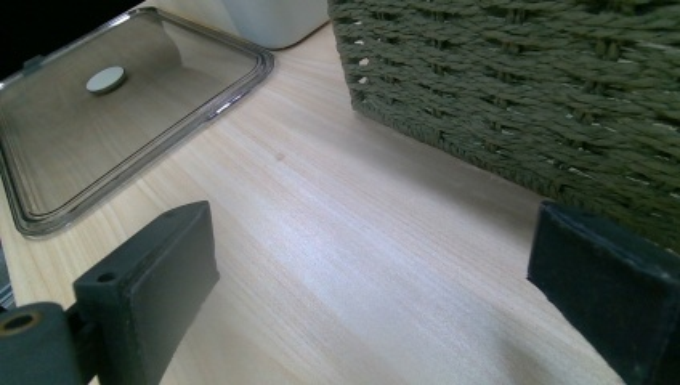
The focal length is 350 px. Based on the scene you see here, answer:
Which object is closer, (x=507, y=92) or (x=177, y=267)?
(x=177, y=267)

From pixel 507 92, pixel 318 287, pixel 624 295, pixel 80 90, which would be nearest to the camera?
pixel 624 295

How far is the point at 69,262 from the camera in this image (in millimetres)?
190

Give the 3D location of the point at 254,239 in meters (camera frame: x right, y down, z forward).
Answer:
(-0.041, 0.023, 0.169)

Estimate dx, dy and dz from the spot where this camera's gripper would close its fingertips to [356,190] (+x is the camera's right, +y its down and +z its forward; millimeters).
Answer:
(0, -9, 60)

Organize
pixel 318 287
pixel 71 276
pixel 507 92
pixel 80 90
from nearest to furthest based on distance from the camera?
pixel 507 92
pixel 318 287
pixel 71 276
pixel 80 90

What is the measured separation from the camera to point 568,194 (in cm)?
13.5

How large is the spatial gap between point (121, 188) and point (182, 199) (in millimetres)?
52

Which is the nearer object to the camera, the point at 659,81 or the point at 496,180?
the point at 659,81

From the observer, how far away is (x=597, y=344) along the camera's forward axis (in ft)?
0.240

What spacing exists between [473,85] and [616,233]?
0.080 meters

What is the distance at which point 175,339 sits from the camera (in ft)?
0.250

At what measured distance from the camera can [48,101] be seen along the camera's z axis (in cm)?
32.4

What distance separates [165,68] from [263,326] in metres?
0.266

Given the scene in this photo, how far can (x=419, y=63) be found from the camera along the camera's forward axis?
0.147 m

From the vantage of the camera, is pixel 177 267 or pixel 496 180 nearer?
pixel 177 267

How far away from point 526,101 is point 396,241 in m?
0.073

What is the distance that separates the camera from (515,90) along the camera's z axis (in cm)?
12.3

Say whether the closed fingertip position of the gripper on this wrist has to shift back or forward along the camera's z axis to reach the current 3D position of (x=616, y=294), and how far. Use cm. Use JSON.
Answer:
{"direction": "back", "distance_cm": 4.5}

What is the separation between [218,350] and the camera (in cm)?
13.9

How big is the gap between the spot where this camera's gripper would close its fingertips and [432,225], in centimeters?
5.0

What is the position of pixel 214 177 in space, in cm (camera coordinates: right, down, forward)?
(-7.3, -0.9, 20.5)

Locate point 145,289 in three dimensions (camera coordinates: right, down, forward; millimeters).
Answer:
(-36, 18, 65)

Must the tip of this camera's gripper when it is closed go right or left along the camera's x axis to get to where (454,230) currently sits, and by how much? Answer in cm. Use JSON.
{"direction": "right", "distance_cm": 4.0}

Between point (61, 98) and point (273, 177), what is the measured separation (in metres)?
0.270

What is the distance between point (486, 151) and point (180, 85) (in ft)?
0.797

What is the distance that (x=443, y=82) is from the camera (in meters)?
0.144
